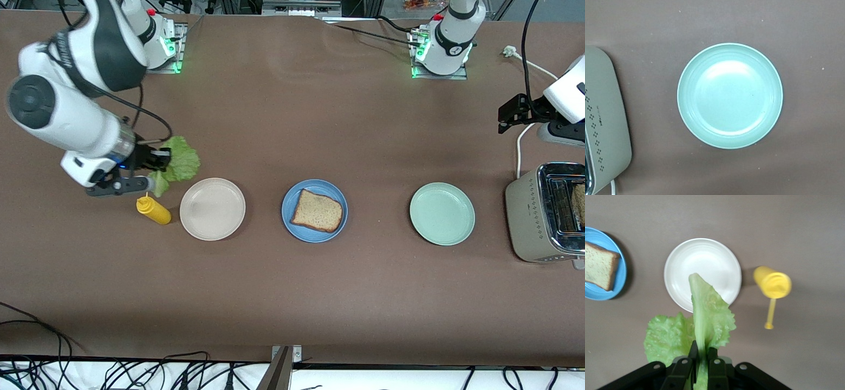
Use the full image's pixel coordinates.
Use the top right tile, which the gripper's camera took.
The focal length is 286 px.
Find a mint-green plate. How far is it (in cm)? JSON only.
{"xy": [730, 96], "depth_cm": 55.7}
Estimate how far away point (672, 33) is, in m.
0.543
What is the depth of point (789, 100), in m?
0.565
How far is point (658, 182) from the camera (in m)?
0.591
